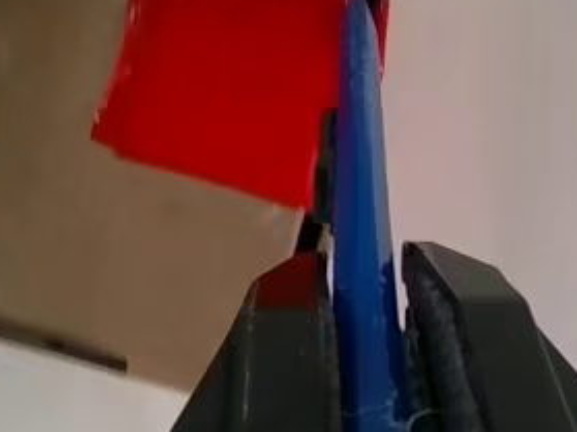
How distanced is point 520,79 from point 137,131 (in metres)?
0.109

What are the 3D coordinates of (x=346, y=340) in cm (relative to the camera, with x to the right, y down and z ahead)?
(0.5, 1.2, 7.6)

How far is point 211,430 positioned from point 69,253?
0.088m

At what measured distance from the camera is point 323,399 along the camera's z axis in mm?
66

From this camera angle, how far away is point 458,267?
0.082 m

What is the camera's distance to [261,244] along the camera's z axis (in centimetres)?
14.3

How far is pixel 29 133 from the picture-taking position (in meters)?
0.148

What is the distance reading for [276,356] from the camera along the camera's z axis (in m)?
0.070

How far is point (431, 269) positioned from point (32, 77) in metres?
0.094

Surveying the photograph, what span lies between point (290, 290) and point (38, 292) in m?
0.082

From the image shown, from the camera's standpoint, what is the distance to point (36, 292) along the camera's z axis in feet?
0.484

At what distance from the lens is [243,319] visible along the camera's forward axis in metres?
0.075

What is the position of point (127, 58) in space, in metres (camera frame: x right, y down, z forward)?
(-0.029, -0.028, 0.146)

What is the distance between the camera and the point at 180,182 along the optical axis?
14.5 centimetres

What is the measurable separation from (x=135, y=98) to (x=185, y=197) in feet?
0.065

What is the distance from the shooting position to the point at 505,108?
0.209 metres

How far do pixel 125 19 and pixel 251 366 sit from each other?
9.4 cm

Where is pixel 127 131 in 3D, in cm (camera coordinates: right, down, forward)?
(-2.9, -1.5, 14.5)
